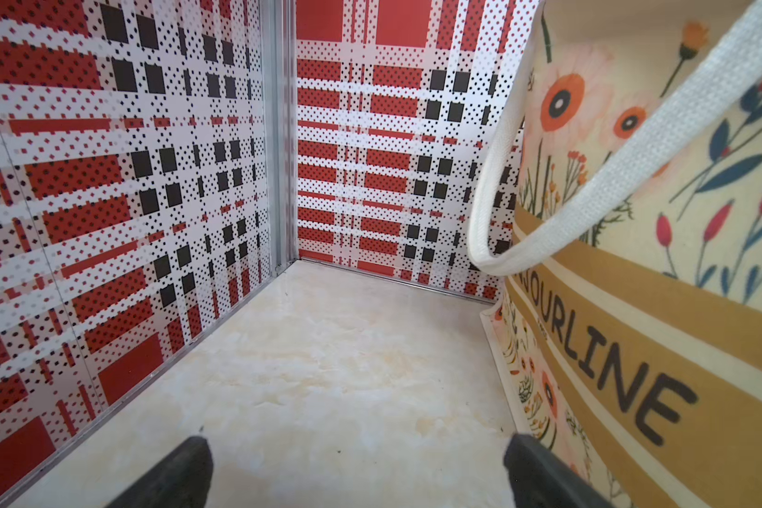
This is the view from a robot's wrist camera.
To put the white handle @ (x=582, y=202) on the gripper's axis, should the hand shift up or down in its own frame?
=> Shift up.
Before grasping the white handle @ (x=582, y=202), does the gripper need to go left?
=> No
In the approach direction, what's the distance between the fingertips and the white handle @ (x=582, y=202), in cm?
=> Something like 7.6 centimeters.
